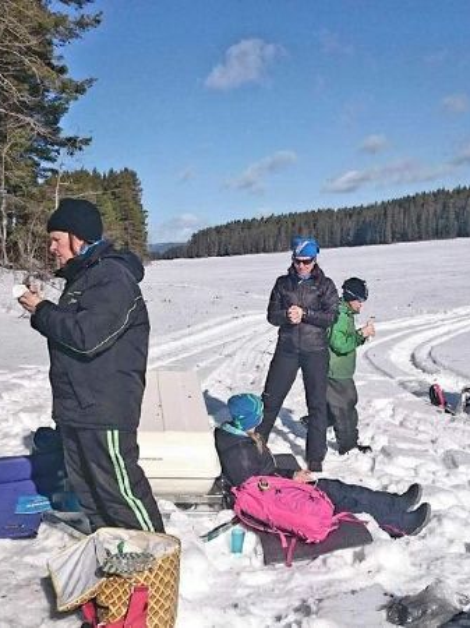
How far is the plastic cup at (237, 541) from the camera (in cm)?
430.5
